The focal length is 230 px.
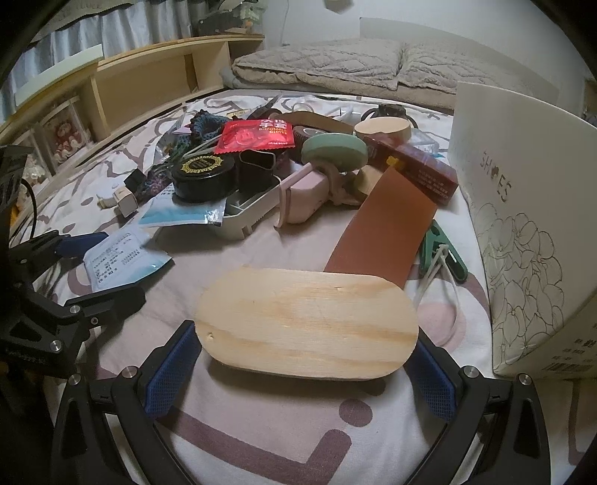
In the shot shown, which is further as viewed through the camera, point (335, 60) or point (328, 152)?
point (335, 60)

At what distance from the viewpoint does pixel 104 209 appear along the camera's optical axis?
0.206m

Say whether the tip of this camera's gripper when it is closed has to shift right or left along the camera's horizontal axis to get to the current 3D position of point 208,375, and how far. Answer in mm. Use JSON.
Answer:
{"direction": "left", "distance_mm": 41}

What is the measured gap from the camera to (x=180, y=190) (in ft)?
0.450

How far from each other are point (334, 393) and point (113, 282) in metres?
0.150

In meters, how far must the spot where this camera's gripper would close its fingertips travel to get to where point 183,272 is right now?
0.079

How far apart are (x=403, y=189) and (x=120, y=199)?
24.5 centimetres

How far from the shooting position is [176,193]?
14.4 centimetres

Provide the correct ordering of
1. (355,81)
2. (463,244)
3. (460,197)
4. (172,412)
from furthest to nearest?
(355,81) → (460,197) → (463,244) → (172,412)

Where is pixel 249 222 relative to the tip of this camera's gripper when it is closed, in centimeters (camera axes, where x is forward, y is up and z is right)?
(2.1, 6.0, -3.5)

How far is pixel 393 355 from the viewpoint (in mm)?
74

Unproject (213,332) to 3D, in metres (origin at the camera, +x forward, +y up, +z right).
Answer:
(0.080, -0.028, -0.033)

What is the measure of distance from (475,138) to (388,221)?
13.3cm

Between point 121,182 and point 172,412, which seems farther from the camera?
point 121,182

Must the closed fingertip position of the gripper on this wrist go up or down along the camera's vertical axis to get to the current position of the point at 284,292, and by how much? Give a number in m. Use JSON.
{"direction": "up", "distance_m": 0.023}

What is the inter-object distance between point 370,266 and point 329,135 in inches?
3.50

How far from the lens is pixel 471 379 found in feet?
0.185

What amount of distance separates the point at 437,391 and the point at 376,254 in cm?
7.7

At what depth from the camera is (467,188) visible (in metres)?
0.167

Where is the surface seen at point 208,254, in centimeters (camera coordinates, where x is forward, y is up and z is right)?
(14.3, 0.2, -6.0)

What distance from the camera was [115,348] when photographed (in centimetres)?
9.1

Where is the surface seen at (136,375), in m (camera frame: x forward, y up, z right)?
(0.060, -0.042, -0.060)

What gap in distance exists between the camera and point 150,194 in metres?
0.198

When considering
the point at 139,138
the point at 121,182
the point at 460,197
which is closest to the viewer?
the point at 460,197

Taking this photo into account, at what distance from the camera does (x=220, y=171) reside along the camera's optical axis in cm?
13.8

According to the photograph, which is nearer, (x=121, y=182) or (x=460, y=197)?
(x=460, y=197)

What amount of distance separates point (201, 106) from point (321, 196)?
566 millimetres
